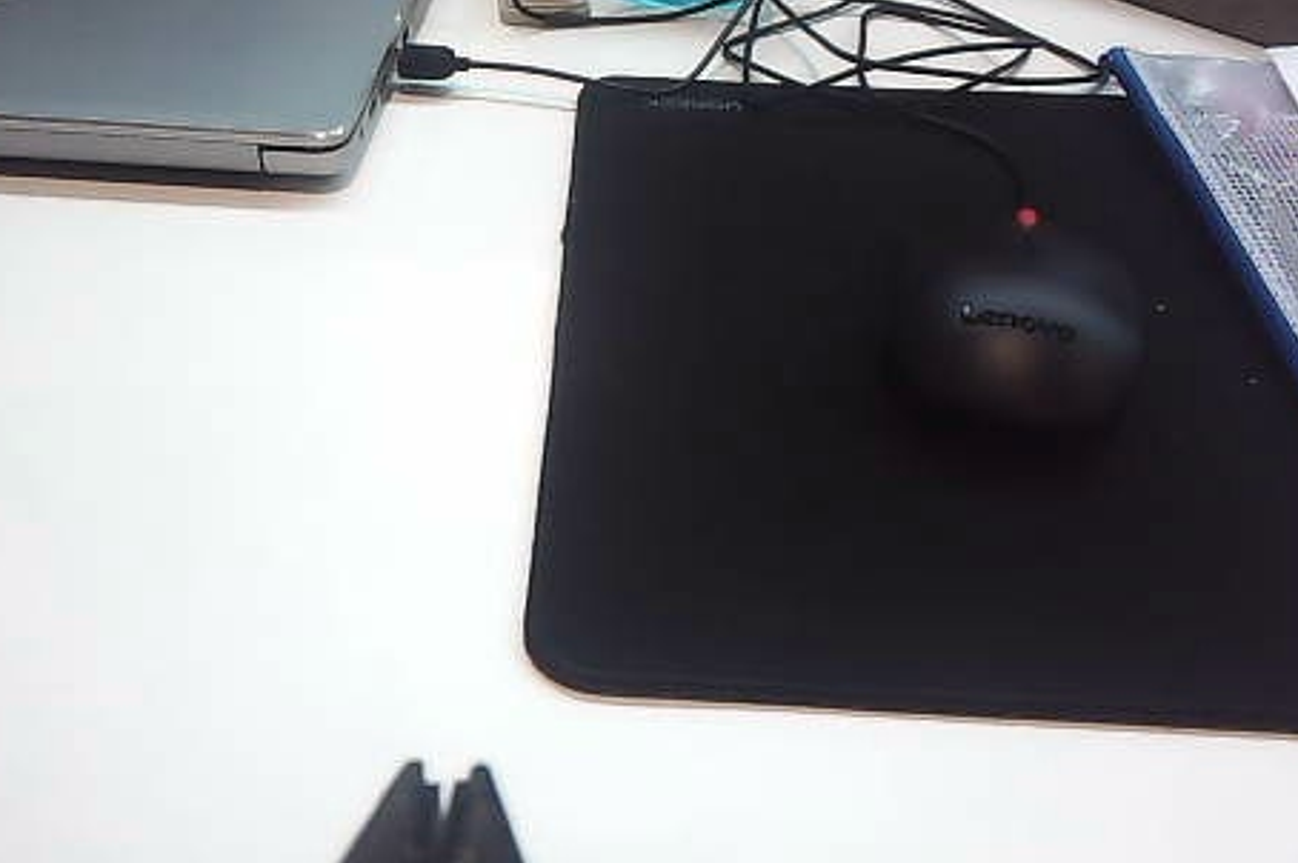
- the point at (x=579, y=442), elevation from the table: 0.0 centimeters.
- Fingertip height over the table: 12.5 centimeters.
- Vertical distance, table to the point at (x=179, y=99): 2.2 centimeters.
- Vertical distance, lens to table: 21.0 centimeters.
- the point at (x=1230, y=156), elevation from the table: 1.9 centimeters.
